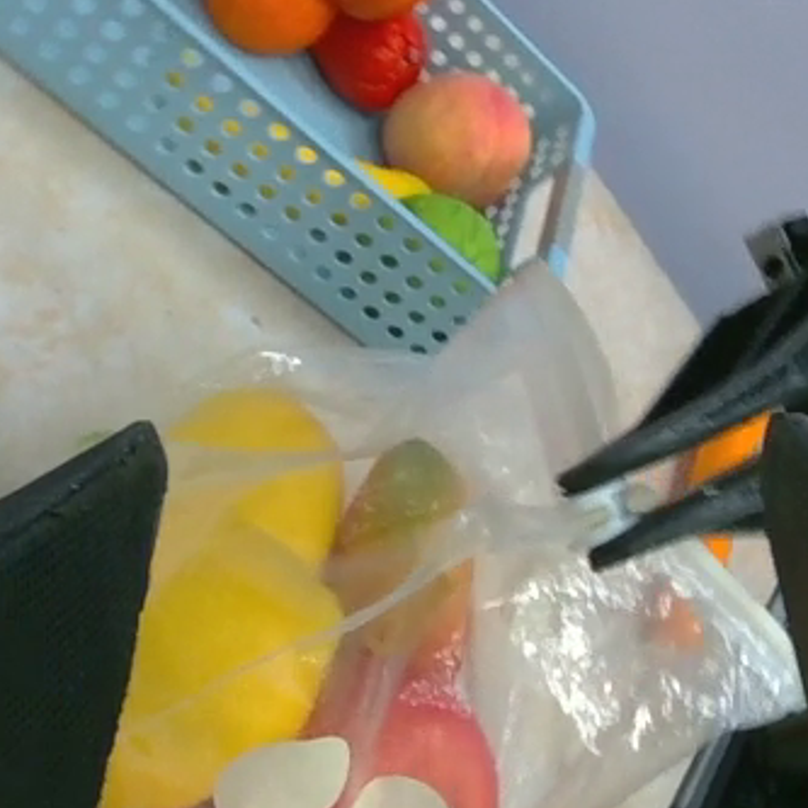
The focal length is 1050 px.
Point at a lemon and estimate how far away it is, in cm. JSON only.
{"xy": [241, 619], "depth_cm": 22.9}
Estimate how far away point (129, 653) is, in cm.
13.0
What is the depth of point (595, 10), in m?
0.81
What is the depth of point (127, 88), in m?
0.44
